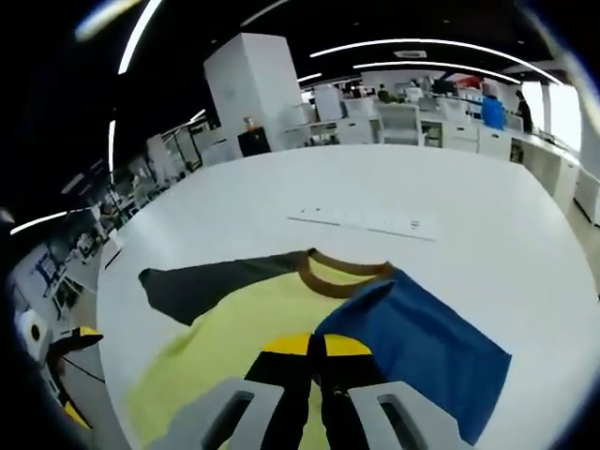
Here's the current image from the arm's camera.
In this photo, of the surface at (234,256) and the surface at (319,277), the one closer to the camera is the surface at (319,277).
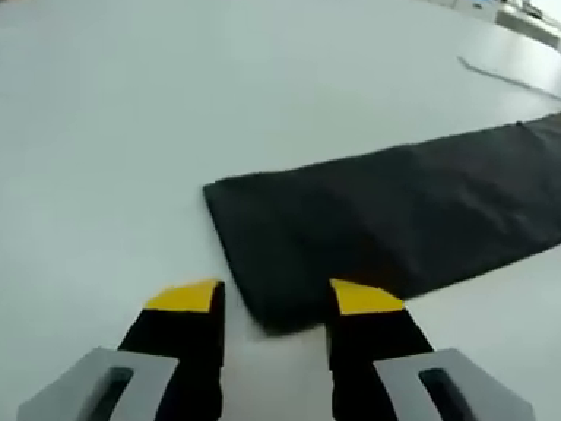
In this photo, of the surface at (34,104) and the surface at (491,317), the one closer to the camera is the surface at (491,317).
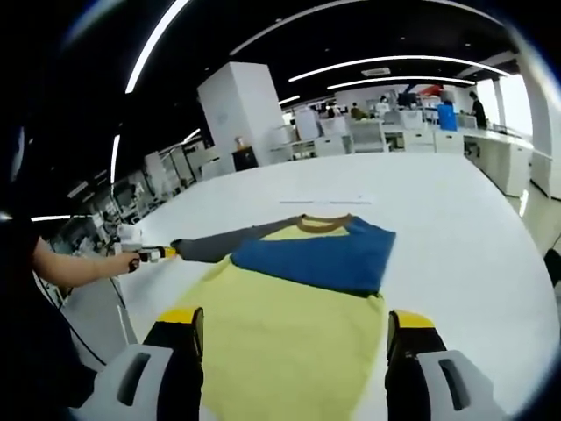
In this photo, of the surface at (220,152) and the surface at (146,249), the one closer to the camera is the surface at (146,249).
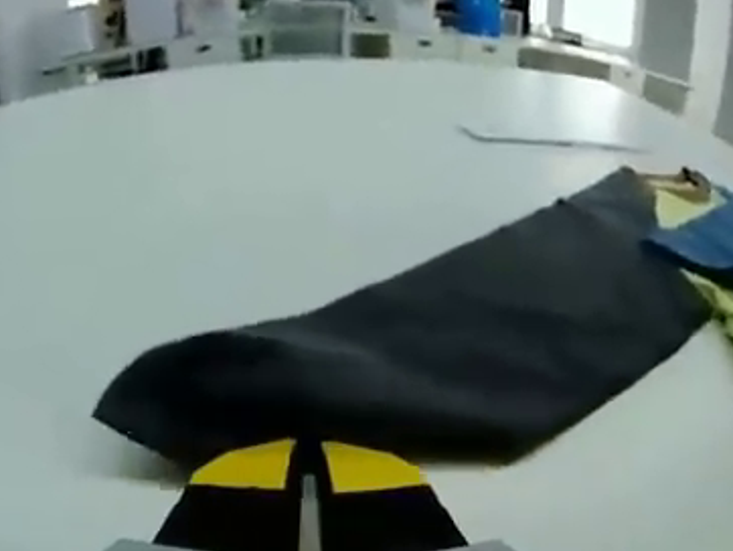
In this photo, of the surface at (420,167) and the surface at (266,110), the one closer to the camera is the surface at (420,167).
